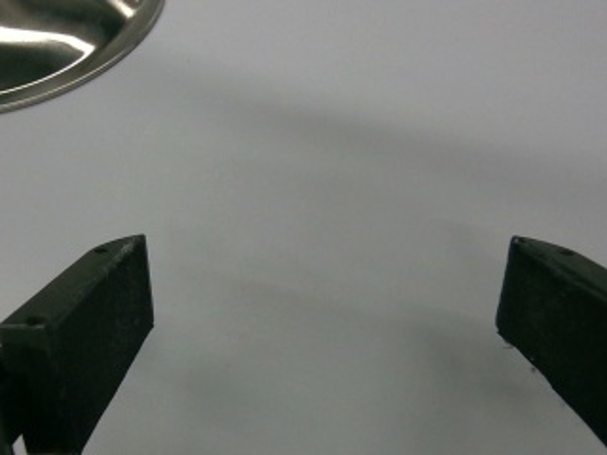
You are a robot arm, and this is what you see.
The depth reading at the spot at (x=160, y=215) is 13 centimetres.
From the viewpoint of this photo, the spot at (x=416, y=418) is 10 centimetres away.
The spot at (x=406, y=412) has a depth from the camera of 10 centimetres.
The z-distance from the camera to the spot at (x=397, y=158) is 14 centimetres.
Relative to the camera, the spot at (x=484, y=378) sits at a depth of 11 centimetres.
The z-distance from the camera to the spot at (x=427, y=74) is 16 centimetres.
